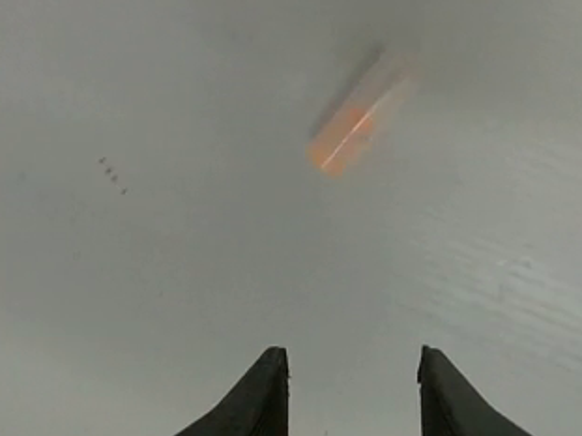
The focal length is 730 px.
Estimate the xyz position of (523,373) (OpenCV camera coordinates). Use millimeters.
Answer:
(76, 51, 230)

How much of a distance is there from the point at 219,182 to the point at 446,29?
0.085 meters

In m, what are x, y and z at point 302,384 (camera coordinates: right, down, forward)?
(0.004, 0.059, 0.256)

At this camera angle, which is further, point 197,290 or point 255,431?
point 197,290

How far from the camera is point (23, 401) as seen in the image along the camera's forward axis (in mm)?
296

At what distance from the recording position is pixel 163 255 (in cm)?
25.4

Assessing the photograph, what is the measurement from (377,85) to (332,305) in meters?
0.074

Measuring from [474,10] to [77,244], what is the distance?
0.154 meters

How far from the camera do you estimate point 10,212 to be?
267mm

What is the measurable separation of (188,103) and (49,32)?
0.161ft

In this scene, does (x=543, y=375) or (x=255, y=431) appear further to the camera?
(x=543, y=375)

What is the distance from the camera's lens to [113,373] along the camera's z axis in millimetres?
278

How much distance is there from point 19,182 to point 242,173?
0.268ft

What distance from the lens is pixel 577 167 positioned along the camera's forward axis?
0.672 feet

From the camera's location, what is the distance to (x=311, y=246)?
23.7 centimetres

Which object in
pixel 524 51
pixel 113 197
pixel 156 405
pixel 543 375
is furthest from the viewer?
pixel 156 405

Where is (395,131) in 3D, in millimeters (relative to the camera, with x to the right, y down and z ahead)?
(31, -25, 217)

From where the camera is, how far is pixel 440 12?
203 mm

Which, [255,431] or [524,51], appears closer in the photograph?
[255,431]

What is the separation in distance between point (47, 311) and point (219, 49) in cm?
12.0

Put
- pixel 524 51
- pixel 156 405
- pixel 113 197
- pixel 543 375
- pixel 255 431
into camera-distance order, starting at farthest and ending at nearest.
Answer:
pixel 156 405
pixel 113 197
pixel 543 375
pixel 524 51
pixel 255 431

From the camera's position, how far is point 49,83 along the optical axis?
0.245 m

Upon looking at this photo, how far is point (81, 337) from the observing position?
0.907 ft
